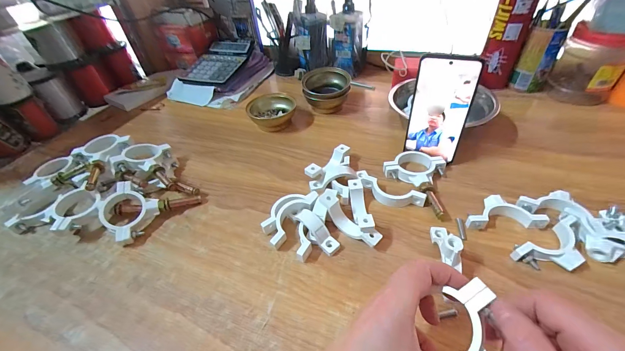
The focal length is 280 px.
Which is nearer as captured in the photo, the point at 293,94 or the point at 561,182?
the point at 561,182

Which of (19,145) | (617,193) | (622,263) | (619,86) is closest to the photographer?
(622,263)

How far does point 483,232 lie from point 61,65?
902 mm

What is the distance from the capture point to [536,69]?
1.768 ft

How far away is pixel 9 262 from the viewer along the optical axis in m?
0.368

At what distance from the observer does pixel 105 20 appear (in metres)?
0.704

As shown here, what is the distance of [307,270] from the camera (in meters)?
0.326

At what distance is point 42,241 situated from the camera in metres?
0.388

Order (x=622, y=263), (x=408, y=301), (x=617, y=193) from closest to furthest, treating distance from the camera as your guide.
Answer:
(x=408, y=301)
(x=622, y=263)
(x=617, y=193)

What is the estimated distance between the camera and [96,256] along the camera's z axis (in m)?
0.365

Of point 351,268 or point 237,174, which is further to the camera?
point 237,174

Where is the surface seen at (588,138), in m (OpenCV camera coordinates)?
(0.459, -0.062, 0.463)

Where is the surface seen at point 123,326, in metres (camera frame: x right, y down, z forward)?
(-0.202, 0.162, 0.298)

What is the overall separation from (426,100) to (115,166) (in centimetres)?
47.1

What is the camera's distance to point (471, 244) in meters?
0.330

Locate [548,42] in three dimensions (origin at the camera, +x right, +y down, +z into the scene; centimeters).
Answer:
(42.8, -24.1, 50.4)

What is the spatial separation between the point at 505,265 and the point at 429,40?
0.526 m

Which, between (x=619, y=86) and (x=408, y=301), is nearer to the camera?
(x=408, y=301)

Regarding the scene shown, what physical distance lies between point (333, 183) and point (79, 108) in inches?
26.92

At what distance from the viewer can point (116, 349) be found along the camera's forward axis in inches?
11.17

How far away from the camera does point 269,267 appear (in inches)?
13.19

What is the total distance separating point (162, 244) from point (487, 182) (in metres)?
0.460

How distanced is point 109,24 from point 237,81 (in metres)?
0.371
